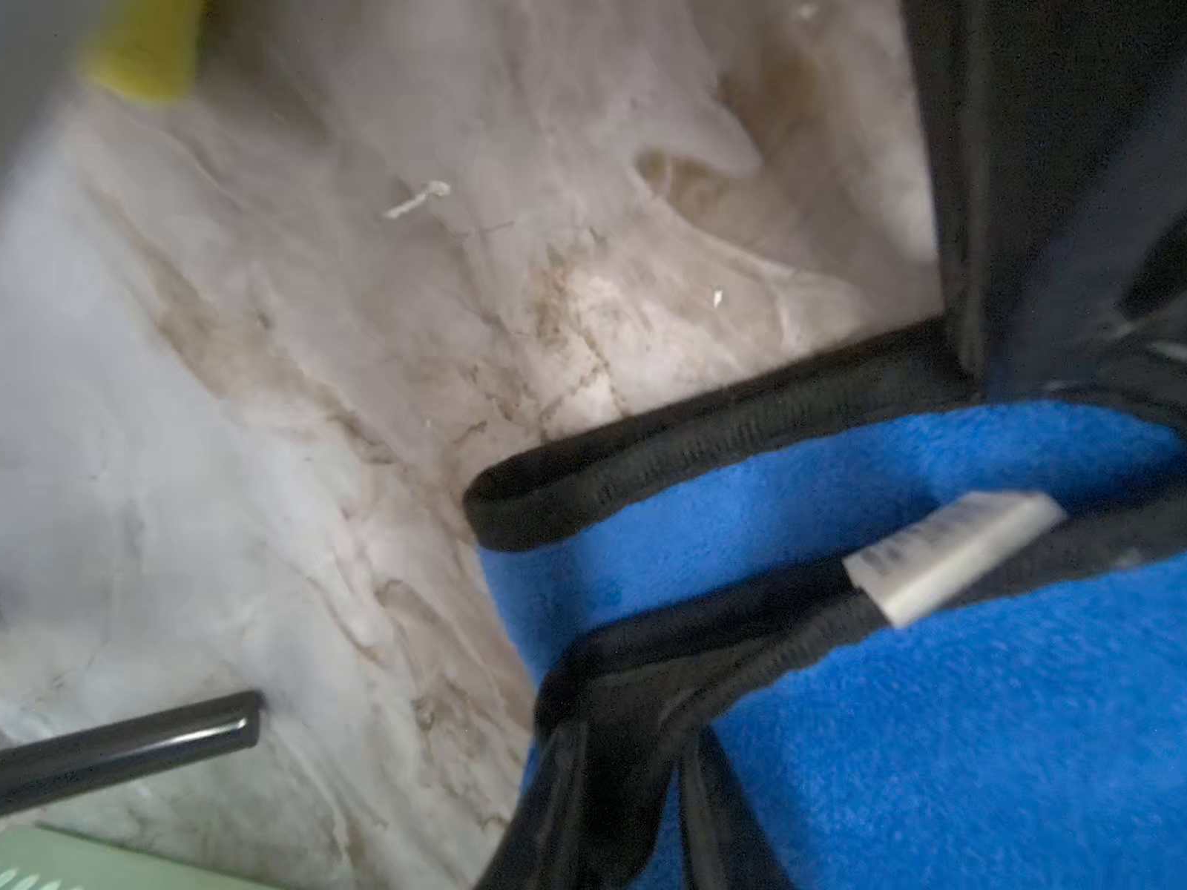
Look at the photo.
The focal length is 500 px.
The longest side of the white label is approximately 3.1 centimetres.
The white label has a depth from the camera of 8.1 centimetres.
